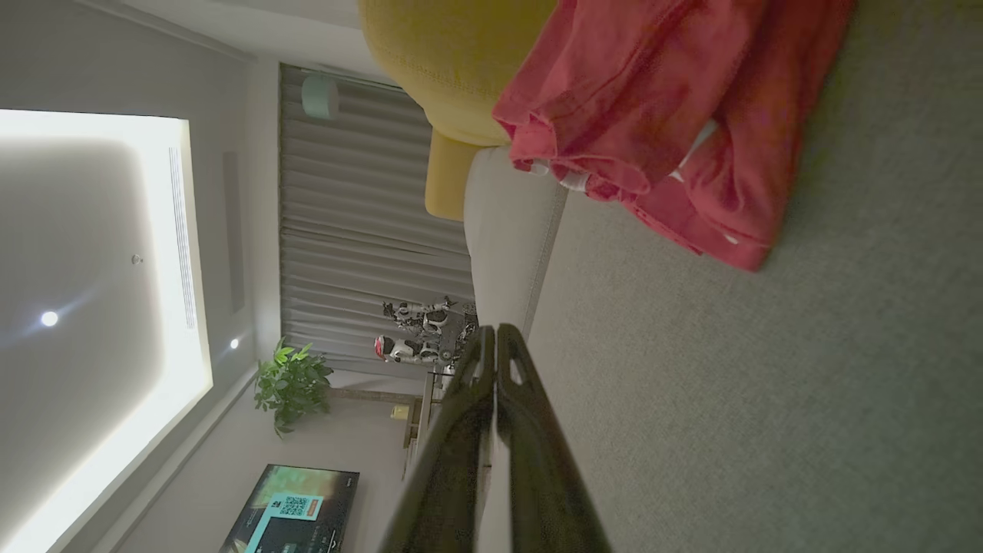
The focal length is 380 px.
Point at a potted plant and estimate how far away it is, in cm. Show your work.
Pixel: (292, 385)
Edge pixels: (262, 408), (324, 359)
Span in pixels = √((324 - 262)² + (408 - 359)²) = 79 px
Physical span ≈ 71.9 cm
Distance = focal length × physical span / span in pixels = 380 × 71.9 / 79 = 345.8 cm
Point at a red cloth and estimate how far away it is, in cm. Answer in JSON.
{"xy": [643, 66], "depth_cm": 15.0}
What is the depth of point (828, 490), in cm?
12.3
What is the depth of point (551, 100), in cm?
15.8
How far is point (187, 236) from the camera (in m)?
2.895
